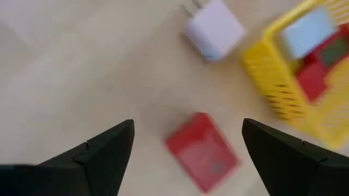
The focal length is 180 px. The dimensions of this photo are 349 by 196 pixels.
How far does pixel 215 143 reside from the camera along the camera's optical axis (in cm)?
15.5

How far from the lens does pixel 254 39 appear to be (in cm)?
19.1

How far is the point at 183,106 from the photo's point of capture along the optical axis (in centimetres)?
17.4

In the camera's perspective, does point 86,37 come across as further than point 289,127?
No

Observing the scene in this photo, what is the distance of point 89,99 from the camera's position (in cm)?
15.6

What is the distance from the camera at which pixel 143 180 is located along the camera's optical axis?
0.543 feet

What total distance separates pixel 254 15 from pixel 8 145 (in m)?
0.26

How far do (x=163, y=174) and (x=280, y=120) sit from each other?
0.462 ft

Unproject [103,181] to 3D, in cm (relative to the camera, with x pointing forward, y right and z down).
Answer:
(7.1, -2.8, 3.4)

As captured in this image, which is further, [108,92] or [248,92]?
[248,92]

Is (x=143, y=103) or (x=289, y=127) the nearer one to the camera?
(x=143, y=103)

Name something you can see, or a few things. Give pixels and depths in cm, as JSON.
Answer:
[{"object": "red block", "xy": [202, 151], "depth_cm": 15.3}]

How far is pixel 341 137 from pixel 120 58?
0.671 ft

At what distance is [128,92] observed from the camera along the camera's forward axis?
16.3 cm

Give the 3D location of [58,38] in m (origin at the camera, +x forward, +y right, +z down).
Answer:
(0.151, -0.099, -0.050)

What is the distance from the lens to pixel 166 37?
6.72 inches

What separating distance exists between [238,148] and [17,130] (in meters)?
0.20

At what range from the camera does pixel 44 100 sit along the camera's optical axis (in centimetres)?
14.8
